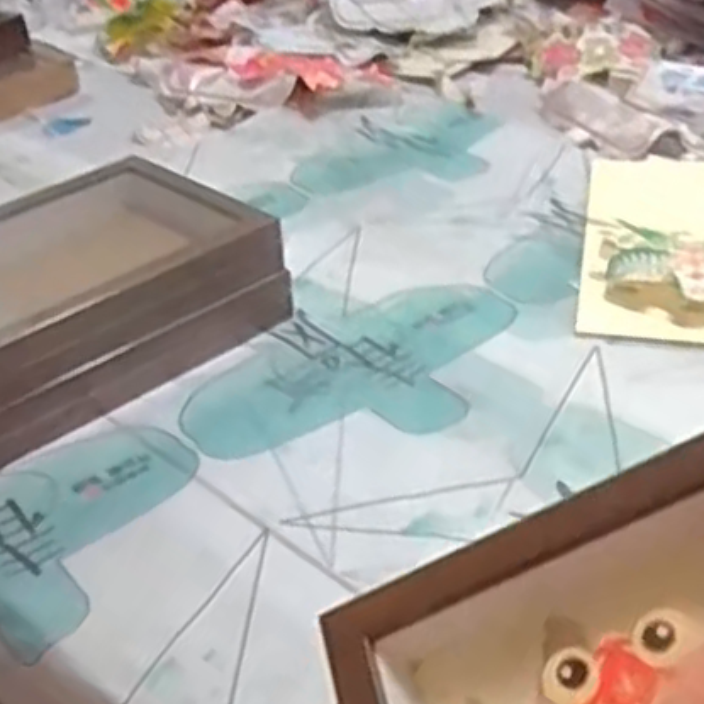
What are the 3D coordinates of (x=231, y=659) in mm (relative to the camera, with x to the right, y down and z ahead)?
(-66, 168, 546)

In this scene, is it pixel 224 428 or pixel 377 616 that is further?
pixel 224 428

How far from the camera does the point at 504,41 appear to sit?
1.398 m

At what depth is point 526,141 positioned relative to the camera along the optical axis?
1.121m

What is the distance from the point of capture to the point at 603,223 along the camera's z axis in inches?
36.54

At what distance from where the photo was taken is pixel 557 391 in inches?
28.53

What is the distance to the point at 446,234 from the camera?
950 mm

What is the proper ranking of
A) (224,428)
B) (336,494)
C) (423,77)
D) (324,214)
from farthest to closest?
(423,77) → (324,214) → (224,428) → (336,494)

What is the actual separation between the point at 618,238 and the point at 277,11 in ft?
2.498

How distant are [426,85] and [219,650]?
34.84 inches

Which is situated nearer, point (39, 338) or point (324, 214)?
point (39, 338)

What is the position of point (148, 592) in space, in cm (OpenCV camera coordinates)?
(-11.9, 14.1, 58.5)

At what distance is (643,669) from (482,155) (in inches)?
32.54

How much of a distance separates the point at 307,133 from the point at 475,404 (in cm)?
55.7

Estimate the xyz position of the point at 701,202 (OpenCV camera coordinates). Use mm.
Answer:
(327, -139, 969)

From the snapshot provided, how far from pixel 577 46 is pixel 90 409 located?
0.816 metres

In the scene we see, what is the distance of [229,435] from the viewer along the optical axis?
0.711m

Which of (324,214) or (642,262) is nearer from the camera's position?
(642,262)

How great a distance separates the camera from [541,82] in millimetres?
1241

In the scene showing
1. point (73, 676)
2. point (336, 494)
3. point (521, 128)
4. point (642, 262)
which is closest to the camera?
point (73, 676)

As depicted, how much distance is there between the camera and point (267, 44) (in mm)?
1338

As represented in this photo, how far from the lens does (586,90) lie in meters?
1.185

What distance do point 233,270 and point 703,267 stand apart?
14.63 inches
